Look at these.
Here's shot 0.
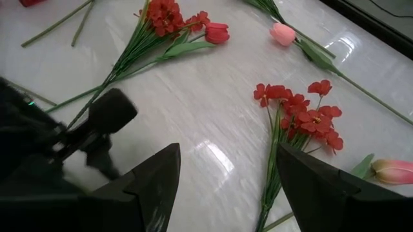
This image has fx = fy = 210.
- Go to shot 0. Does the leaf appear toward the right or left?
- right
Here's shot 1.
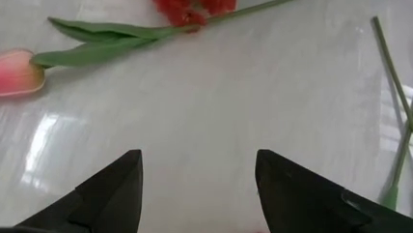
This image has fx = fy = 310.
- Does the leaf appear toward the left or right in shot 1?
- left
